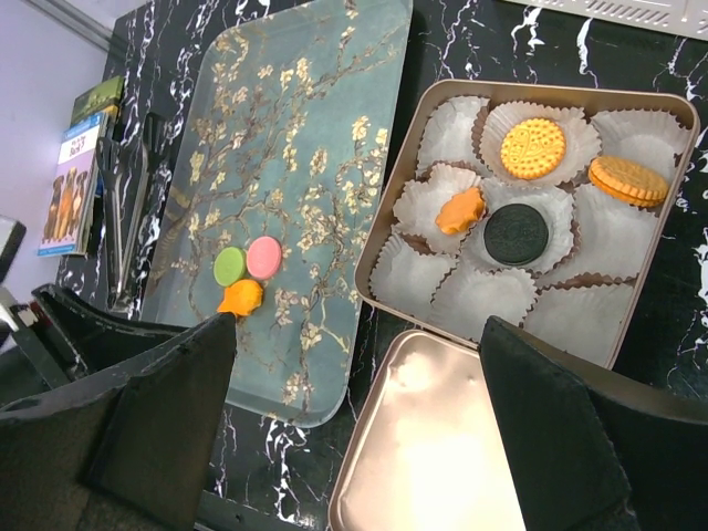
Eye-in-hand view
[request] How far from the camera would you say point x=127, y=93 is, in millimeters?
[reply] ~695mm
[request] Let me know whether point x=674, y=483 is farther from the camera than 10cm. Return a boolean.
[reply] false
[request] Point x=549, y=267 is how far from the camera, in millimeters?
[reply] ~300mm
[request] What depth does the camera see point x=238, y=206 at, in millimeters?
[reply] ~492mm
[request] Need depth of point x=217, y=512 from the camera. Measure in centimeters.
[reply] ~43.2cm
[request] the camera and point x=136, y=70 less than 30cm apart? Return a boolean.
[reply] false
